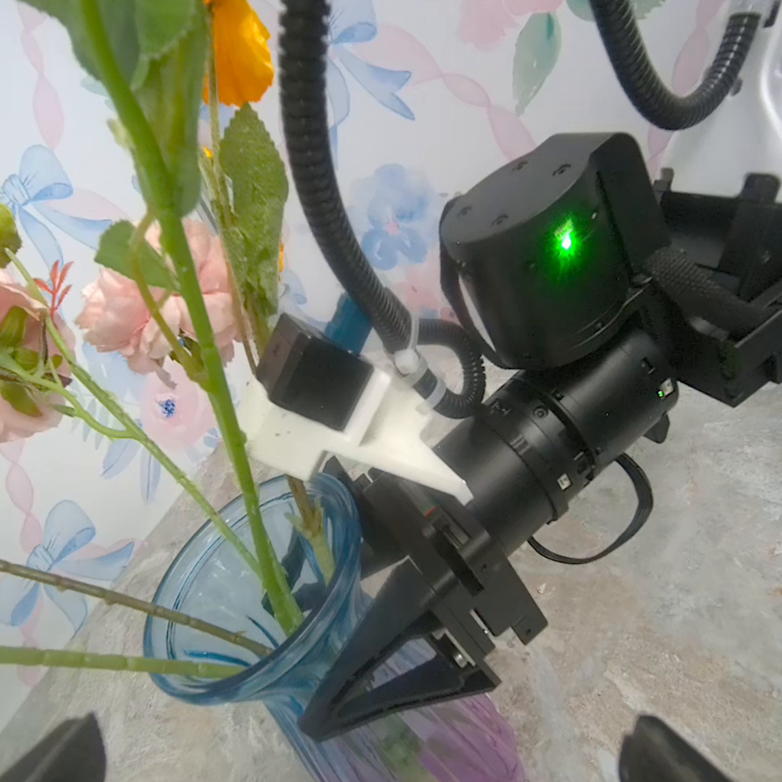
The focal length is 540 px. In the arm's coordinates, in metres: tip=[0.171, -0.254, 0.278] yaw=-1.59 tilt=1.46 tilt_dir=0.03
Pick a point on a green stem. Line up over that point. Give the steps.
Green stem: pixel (155, 174)
Where the gripper would land: below the image
Gap right in the image: about -0.016 m
Gap up in the image: about 0.101 m
Image right, in the arm's axes = (cos(yaw), sin(yaw)) = (cos(-1.59), sin(-1.59)) = (-0.019, -1.000)
Image up, in the arm's axes = (-sin(yaw), cos(yaw)) = (1.000, -0.019)
Move = gap right * image right + gap up * image up = -0.016 * (-0.019, -1.000) + 0.101 * (1.000, -0.019) = (0.101, 0.014) m
Goal = tip + move = (0.171, -0.254) + (0.101, 0.014) = (0.272, -0.240) m
Distance to move = sqrt(0.101^2 + 0.014^2) = 0.102 m
Lined up to begin with (within 0.02 m)? 0.102 >= 0.02, so no
